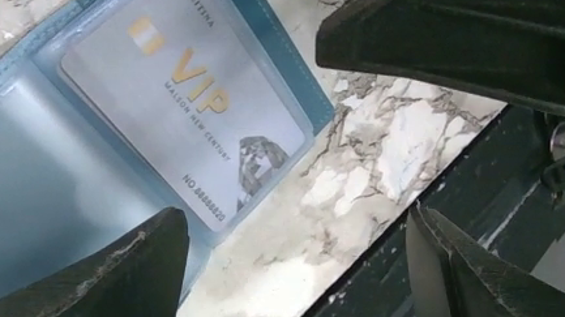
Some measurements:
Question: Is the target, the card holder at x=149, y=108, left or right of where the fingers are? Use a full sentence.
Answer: In the photo, the card holder at x=149, y=108 is found to the left of the gripper.

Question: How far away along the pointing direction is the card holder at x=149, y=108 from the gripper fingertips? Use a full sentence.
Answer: In the gripper's forward direction, the gap from the tips to the card holder at x=149, y=108 measures 5.4 centimetres.

